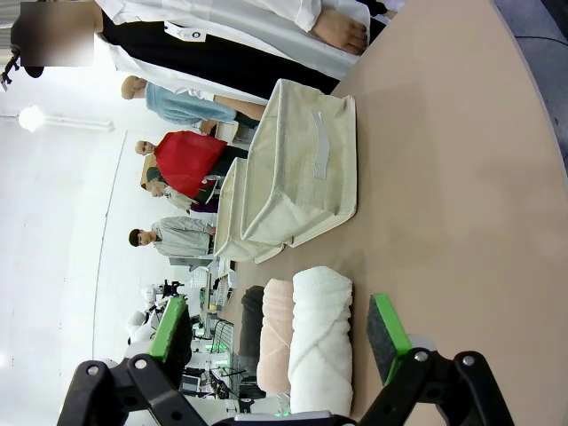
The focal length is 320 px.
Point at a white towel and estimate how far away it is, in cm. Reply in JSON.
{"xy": [321, 341], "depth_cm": 39.1}
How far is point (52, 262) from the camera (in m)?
3.696
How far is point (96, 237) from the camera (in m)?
4.058
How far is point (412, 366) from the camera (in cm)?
8.9
